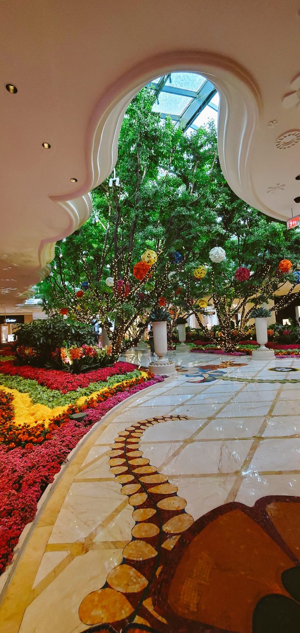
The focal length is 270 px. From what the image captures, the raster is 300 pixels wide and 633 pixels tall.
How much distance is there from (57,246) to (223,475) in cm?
963

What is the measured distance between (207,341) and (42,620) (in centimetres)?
1472

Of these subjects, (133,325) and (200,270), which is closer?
(200,270)

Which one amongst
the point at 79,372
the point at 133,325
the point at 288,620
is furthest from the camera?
the point at 133,325

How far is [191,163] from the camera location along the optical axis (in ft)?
29.4

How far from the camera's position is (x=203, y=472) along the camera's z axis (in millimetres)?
2418

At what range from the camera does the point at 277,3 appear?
2.01m

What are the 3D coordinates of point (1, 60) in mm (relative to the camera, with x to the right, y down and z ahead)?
(-1187, -2038, 2176)

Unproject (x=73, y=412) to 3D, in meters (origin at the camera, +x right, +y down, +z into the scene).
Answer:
(-1.18, 1.47, 4.20)

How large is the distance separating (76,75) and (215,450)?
374 centimetres

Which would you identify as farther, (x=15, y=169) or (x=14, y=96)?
(x=15, y=169)

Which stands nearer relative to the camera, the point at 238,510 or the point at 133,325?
the point at 238,510

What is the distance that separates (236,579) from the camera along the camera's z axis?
1.40 metres

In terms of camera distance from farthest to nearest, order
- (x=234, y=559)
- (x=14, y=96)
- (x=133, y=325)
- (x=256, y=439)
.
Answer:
(x=133, y=325) → (x=256, y=439) → (x=14, y=96) → (x=234, y=559)

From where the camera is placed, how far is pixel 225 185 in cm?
998

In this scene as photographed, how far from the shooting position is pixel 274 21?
2.12m

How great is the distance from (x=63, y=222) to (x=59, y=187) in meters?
1.27

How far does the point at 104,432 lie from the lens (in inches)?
141

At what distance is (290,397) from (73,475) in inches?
146

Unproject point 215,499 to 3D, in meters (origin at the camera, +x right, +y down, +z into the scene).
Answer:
(0.49, 1.37, 2.05)

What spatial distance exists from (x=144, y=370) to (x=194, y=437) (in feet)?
15.1

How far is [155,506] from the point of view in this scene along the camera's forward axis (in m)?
2.03

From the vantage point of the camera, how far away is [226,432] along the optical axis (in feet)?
10.7
